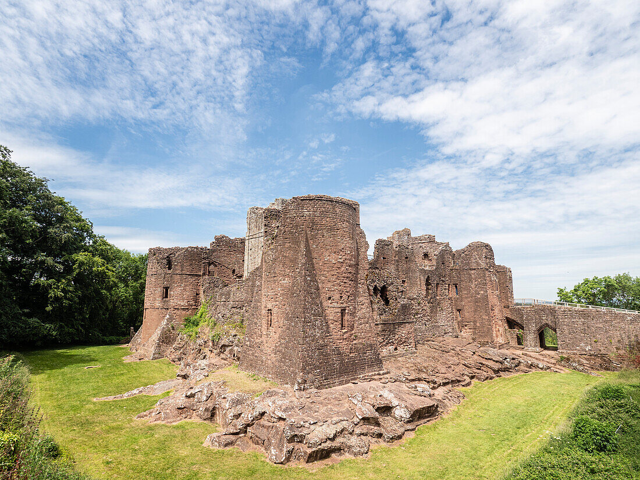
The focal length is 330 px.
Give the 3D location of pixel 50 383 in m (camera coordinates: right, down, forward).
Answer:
(-13.20, 7.05, 16.31)

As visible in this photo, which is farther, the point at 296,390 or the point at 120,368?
the point at 120,368

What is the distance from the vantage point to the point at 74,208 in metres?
28.8

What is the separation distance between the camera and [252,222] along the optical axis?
25281 millimetres

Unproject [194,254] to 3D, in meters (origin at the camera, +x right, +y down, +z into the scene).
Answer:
(-9.54, 1.10, 25.19)

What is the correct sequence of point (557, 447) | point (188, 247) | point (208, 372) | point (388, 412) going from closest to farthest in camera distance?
point (557, 447) → point (388, 412) → point (208, 372) → point (188, 247)

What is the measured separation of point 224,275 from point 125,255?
21.7 meters

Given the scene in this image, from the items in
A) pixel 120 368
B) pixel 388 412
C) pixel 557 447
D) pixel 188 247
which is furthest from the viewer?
pixel 188 247

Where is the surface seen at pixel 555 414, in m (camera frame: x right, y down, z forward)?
(9.65, 7.15, 13.63)

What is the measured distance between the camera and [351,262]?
47.5 feet

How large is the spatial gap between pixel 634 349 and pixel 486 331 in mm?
8464

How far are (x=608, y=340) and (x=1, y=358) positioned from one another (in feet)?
115

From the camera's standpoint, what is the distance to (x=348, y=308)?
14086 mm

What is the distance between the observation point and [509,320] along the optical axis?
2805 centimetres

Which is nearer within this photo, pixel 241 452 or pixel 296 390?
pixel 241 452

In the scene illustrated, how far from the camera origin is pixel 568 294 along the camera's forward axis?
44.7 m

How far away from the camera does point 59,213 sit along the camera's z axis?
25.0 m

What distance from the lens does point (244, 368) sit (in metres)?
14.6

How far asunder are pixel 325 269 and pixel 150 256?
692 inches

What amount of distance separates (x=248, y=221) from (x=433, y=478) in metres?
20.5

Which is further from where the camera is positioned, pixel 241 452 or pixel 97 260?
pixel 97 260

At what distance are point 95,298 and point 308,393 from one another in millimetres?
25382

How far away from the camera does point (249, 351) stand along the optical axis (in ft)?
48.1
